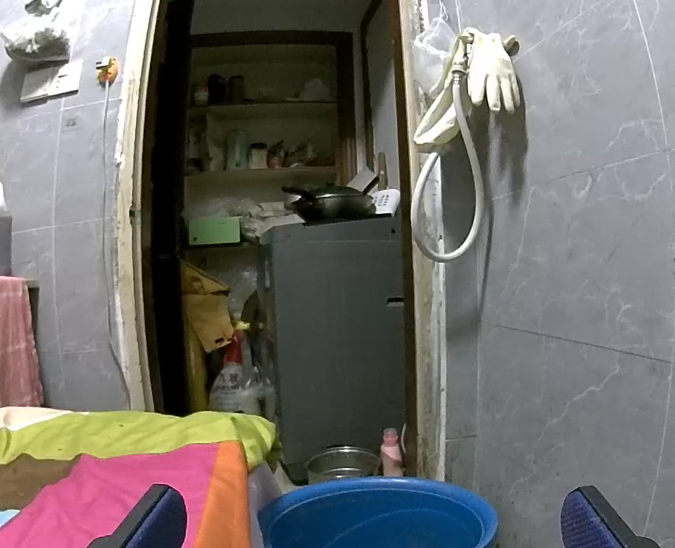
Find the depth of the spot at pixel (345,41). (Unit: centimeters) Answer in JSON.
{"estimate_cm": 232.4}
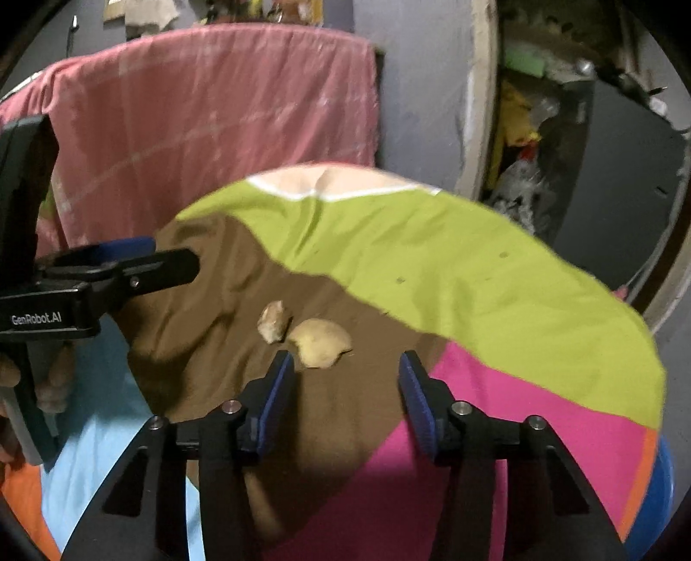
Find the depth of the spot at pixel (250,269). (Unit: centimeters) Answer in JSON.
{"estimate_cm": 19.9}
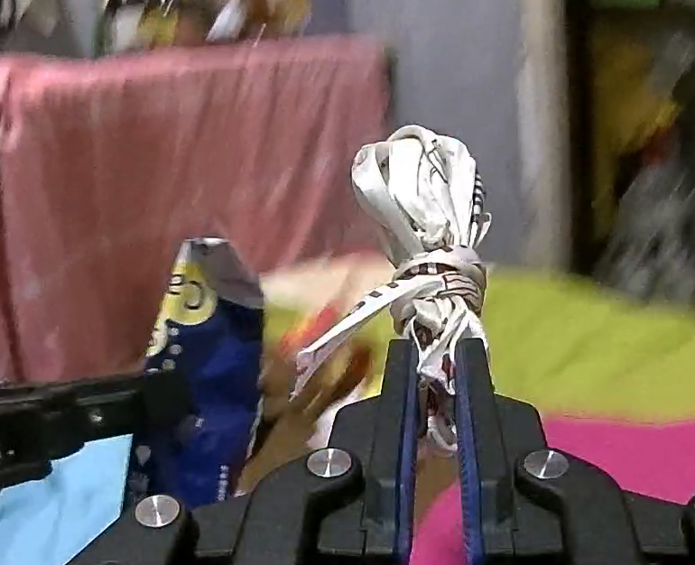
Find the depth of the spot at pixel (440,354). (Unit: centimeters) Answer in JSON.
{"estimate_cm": 13.2}
